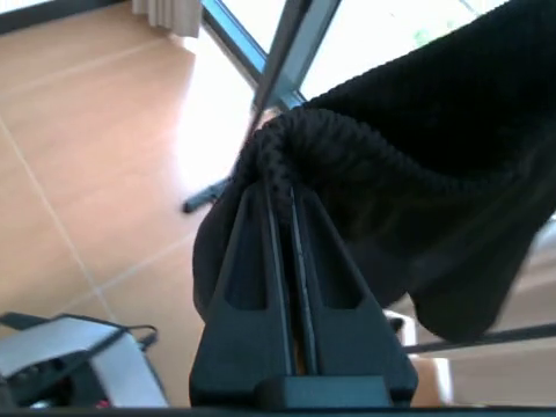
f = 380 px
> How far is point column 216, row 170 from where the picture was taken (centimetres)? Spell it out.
One hundred forty centimetres.
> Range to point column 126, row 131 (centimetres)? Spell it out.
One hundred thirty-six centimetres.
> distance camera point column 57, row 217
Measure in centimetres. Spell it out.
One hundred seventeen centimetres.
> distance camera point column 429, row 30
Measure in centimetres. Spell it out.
One hundred three centimetres.
